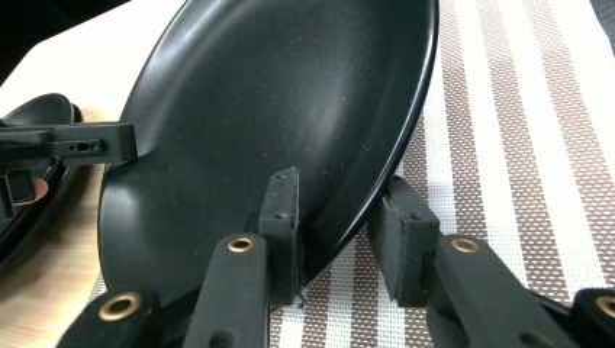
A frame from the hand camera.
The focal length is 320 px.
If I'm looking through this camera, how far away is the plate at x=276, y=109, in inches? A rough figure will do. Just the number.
6

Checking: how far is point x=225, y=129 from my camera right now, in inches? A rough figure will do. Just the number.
7

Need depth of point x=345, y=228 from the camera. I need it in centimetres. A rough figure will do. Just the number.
8

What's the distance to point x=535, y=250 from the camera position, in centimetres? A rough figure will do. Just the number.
12

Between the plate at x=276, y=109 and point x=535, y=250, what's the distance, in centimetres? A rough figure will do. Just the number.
13

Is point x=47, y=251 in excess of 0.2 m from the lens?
yes

